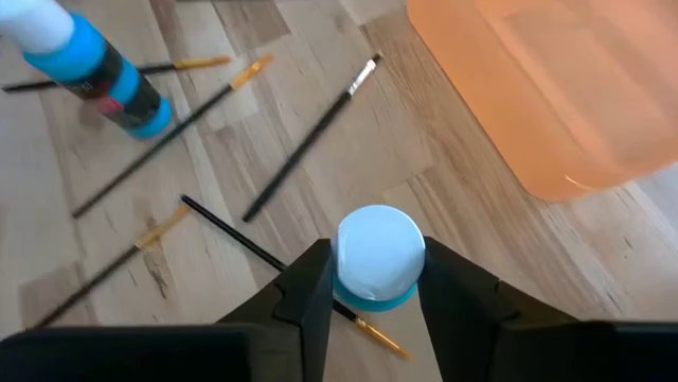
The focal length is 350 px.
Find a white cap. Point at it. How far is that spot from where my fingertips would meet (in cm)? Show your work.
Where the fingertips would meet: at (379, 250), depth ≈ 10.9 cm
White cap: at (377, 242), depth ≈ 9.4 cm
Ahead = object depth - fingertip depth = 9.4 - 10.9 = -1.5 cm
Right of the fingertips ≈ -0.2 cm
Down from the fingertips ≈ -0.5 cm
Distance = √(ahead² + right² + down²) = √((-1.5)² + (-0.2)² + (-0.5)²) = 1.6 cm
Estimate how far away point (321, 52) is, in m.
0.242
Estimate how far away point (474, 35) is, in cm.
23.8
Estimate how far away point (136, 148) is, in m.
0.227
